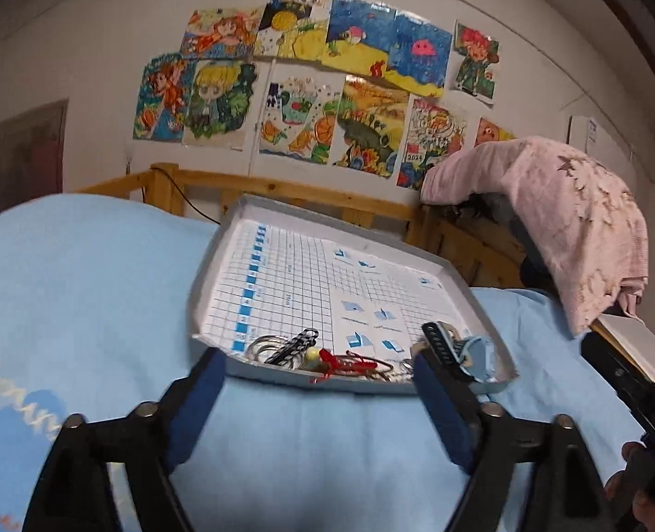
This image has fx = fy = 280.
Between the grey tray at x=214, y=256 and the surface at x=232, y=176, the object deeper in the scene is the surface at x=232, y=176.
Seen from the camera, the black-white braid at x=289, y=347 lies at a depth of 8.7 inches.
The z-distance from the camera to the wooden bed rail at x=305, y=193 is 40.1 inches.
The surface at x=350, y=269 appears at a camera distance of 14.5 inches.
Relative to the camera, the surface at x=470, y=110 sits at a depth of 37.7 inches.
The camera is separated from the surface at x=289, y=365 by 8.2 inches.
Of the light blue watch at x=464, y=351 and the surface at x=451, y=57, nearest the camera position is the light blue watch at x=464, y=351.
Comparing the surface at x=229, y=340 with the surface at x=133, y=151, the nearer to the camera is the surface at x=229, y=340.
